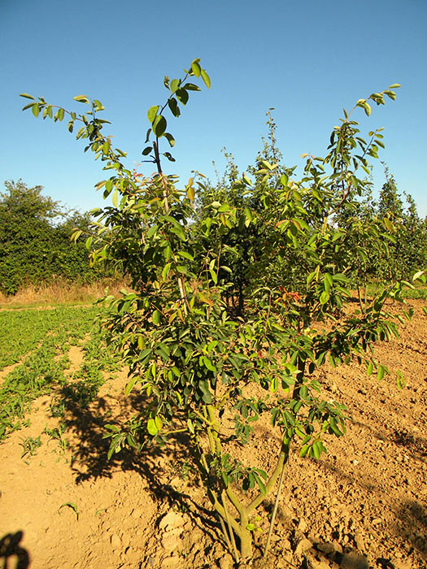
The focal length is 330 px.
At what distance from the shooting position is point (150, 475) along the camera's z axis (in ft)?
10.4

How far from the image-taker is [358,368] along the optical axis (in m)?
5.36

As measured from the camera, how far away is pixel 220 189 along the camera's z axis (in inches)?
268

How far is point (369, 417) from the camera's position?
3.95 m

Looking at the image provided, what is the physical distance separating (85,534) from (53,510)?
16.2 inches

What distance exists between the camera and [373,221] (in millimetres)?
1826

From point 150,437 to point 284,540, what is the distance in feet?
4.61

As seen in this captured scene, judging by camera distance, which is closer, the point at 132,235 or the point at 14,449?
the point at 132,235

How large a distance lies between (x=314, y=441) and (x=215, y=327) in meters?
0.86

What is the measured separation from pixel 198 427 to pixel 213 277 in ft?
2.92

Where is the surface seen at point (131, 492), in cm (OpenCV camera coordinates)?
(-74, 188, 300)

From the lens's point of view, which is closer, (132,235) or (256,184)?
(132,235)

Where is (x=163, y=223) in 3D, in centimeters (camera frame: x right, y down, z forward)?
(-22, -27, 147)

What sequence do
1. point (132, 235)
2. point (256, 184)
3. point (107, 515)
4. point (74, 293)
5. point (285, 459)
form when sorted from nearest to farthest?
point (132, 235)
point (285, 459)
point (107, 515)
point (256, 184)
point (74, 293)

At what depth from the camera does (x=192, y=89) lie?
47.9 inches

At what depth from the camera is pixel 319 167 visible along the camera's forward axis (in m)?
1.87

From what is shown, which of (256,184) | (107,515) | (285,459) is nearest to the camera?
(285,459)

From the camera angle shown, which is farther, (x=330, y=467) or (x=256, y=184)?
(x=256, y=184)

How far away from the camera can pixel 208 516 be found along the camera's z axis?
268 centimetres

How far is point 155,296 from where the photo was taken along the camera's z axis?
72.8 inches

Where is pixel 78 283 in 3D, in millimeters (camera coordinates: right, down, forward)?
(-5033, -45, 12398)

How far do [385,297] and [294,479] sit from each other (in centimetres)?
230

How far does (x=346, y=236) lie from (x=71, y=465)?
335 cm
